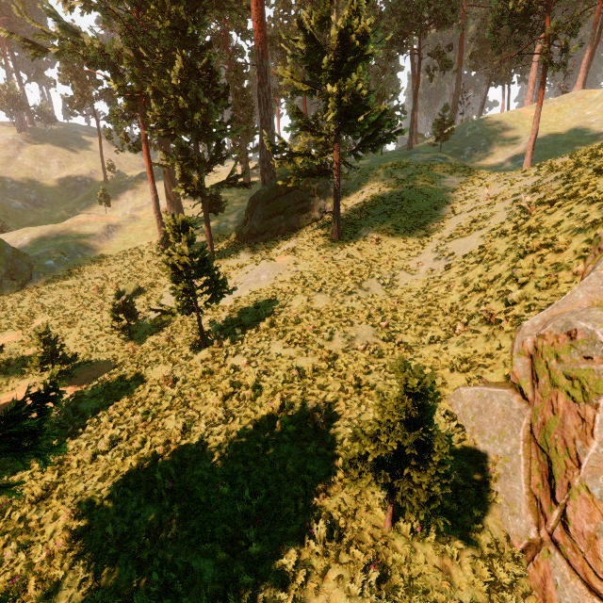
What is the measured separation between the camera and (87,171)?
60.7 metres

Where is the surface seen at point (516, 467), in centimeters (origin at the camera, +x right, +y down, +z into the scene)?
(457, 353, 640)

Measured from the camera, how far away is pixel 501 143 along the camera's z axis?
137 feet

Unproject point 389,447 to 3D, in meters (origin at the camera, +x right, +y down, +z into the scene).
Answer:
(1.38, 2.27, 4.71)

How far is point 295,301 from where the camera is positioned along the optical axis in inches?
621

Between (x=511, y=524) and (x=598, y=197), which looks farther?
(x=598, y=197)

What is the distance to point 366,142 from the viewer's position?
21359mm

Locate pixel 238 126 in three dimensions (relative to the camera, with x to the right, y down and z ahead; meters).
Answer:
(-9.16, -25.54, 44.06)

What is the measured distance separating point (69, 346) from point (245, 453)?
17.9m

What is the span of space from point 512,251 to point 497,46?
98.9ft

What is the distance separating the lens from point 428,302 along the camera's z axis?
45.9 ft

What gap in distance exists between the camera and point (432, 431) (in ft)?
16.1

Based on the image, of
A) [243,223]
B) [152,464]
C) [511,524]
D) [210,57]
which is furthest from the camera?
[243,223]

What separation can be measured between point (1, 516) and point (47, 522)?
1920 mm

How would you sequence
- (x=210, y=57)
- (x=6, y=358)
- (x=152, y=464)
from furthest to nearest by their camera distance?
1. (x=210, y=57)
2. (x=6, y=358)
3. (x=152, y=464)

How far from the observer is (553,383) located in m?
5.97

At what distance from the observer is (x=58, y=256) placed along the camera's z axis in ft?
101

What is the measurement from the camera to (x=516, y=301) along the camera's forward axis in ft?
31.0

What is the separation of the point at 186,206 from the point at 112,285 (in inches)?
1025

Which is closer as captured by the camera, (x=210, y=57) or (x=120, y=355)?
(x=120, y=355)

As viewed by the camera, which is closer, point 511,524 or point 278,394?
point 511,524

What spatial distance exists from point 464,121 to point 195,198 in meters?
78.5

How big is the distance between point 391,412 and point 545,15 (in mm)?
42220
